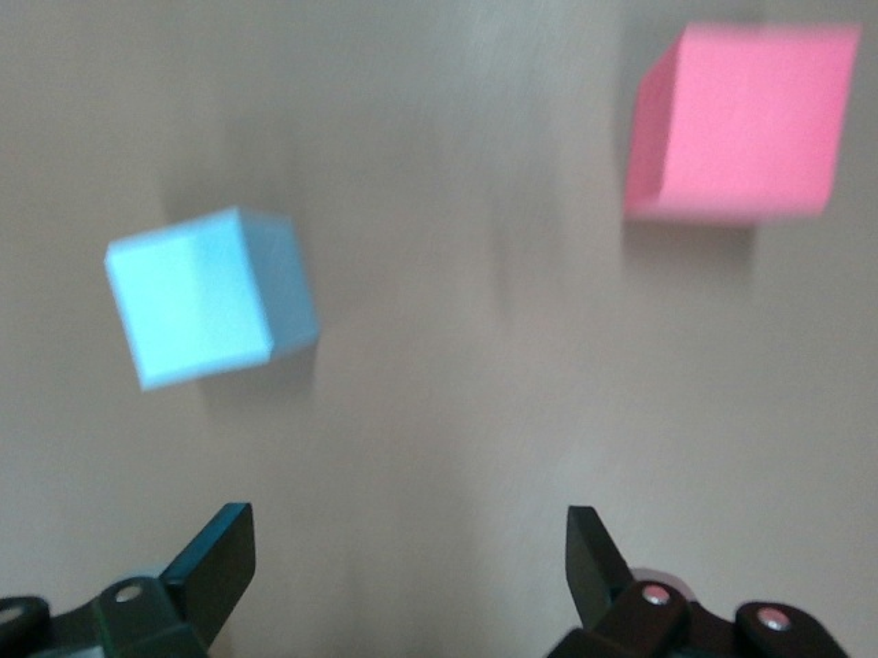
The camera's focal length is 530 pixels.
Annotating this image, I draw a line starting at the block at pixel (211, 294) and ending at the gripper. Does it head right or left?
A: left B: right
B
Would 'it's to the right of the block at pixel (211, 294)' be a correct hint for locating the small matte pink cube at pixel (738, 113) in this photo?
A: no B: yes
B
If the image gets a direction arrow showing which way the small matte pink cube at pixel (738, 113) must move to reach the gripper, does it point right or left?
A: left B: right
A
